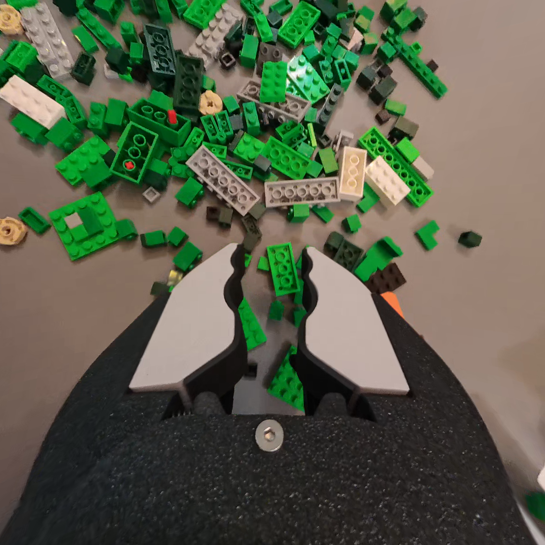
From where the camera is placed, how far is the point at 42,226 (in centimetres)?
14.6

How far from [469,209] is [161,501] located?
0.761 feet

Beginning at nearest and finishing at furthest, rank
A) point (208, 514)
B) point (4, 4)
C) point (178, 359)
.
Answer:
point (208, 514) → point (178, 359) → point (4, 4)

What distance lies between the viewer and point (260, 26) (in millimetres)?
157

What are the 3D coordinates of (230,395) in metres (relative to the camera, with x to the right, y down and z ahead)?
(-0.027, 0.077, 0.155)

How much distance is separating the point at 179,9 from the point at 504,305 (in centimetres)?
30.6

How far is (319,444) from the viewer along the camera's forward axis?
49mm

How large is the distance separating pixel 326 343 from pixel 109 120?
0.586ft

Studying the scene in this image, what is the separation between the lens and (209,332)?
0.077m

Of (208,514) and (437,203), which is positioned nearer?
(208,514)

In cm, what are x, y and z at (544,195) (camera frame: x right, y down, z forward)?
(21.1, -6.0, 18.8)

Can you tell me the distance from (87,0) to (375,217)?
0.780ft

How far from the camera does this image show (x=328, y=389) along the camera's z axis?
6.9cm

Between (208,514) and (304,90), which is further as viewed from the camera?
(304,90)

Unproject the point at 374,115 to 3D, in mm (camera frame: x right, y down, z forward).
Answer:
(74, -115, 175)

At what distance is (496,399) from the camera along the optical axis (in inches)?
6.90

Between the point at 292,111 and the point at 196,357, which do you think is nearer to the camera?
the point at 196,357

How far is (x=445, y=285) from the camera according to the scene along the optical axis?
17.6 cm

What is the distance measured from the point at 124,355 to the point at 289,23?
229mm

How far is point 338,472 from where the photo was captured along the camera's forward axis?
0.045 m

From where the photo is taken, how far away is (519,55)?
19.1 centimetres

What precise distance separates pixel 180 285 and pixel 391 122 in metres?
0.188

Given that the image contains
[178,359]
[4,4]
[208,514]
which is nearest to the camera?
[208,514]
